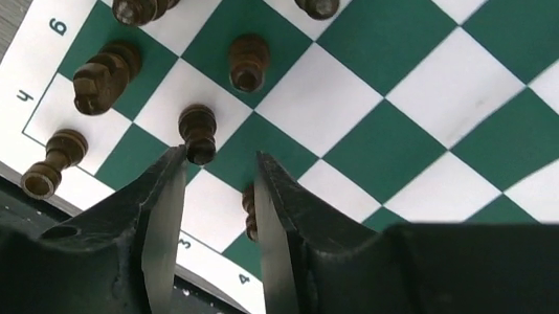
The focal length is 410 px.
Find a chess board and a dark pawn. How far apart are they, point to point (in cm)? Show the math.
Chess board: pixel (408, 107), depth ≈ 16.2 cm
Dark pawn: pixel (67, 149), depth ≈ 17.2 cm
Offset in the image plane ≈ 14.0 cm
Depth offset = 17.2 - 16.2 = 1.0 cm
Total distance = √(offset in the image plane² + depth offset²) = √(14.0² + 1.0²) = 14.0 cm
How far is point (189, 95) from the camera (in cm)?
16.8
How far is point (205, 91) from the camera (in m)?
0.17
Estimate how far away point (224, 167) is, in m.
0.18
